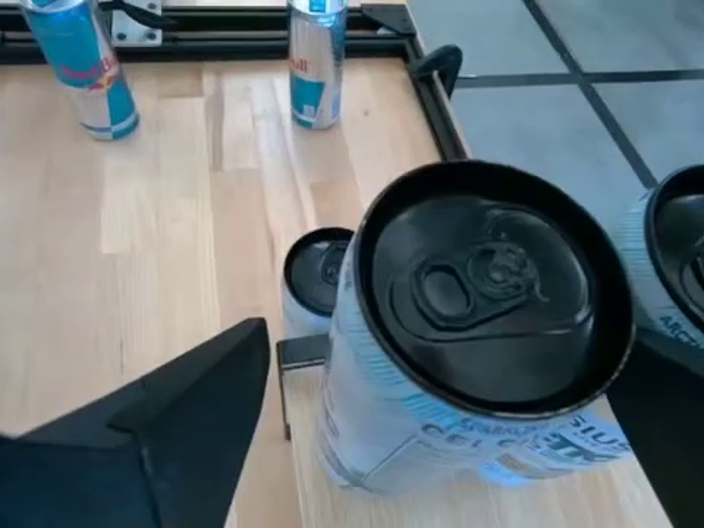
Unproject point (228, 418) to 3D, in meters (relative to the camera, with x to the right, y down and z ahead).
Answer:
(-0.022, 0.028, 0.088)

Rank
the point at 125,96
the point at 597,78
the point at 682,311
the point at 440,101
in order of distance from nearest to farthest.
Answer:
the point at 682,311
the point at 125,96
the point at 440,101
the point at 597,78

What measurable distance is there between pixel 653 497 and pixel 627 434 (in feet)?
0.552

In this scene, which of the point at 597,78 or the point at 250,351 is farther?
the point at 597,78

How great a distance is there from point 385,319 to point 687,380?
0.168 ft

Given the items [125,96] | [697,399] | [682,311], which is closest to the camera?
[697,399]

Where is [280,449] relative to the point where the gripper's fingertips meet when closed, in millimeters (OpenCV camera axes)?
(-68, 115, 238)

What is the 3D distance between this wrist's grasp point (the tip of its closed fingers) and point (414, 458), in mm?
27

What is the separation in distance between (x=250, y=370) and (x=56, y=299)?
360 mm

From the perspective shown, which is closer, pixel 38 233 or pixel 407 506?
pixel 407 506

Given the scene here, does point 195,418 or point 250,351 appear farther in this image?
point 250,351

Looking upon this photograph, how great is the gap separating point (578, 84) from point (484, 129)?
58.0 centimetres

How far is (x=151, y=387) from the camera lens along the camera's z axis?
0.076 meters

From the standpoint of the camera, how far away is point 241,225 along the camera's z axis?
0.441m

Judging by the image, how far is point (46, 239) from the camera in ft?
1.358

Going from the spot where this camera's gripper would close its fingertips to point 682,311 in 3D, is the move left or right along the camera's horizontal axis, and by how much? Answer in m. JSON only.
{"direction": "right", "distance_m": 0.052}

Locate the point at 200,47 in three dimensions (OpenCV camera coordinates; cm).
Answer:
(-16.6, -23.8, 53.5)

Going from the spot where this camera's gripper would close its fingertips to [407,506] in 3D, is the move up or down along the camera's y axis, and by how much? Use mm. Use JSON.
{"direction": "down", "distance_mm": 87}

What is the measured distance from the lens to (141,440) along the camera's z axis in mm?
63

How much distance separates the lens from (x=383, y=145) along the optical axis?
20.01 inches

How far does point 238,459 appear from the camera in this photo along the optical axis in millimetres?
93

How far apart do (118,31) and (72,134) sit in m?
0.127

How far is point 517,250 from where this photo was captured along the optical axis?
0.092 m

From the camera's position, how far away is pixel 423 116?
0.537 metres

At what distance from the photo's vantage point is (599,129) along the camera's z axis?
74.06 inches

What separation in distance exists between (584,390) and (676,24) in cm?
308.0

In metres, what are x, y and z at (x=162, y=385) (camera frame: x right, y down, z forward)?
(-0.029, 0.019, 0.076)
